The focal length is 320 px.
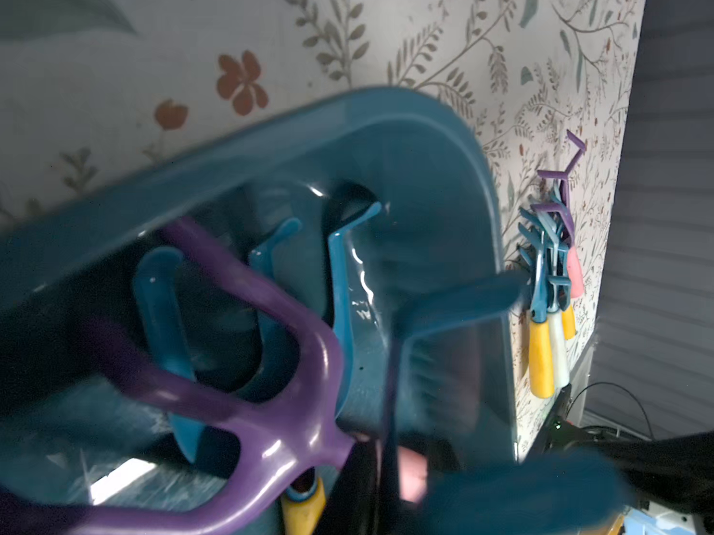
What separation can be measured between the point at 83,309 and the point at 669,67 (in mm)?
703

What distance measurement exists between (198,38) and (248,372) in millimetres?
98

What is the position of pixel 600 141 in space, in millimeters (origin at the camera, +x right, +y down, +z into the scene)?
(311, -151, 378)

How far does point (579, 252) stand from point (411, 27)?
40.2cm

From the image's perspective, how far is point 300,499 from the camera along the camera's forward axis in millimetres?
133

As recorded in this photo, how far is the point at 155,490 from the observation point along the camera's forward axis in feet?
0.359

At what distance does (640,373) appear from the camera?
61.6 cm

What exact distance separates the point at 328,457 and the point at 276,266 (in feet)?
0.219

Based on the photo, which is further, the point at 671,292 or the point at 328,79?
the point at 671,292

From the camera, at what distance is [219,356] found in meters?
0.114

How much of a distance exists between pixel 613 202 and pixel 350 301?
567mm

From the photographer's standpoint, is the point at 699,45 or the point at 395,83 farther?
the point at 699,45

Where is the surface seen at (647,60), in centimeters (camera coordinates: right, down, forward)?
(44.9, -30.0, 45.1)

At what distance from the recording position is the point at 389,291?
151 millimetres

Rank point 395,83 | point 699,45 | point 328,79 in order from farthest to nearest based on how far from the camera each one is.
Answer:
point 699,45 → point 395,83 → point 328,79

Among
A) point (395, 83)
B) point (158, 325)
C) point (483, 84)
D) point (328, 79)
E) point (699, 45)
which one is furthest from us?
point (699, 45)

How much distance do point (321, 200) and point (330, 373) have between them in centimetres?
6.0

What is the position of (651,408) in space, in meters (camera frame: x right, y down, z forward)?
(0.640, 0.288, 0.621)

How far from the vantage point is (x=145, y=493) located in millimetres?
108

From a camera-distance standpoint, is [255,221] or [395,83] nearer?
[255,221]

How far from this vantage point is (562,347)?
31.9 cm

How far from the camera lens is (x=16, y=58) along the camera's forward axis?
0.254 feet

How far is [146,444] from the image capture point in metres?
0.105
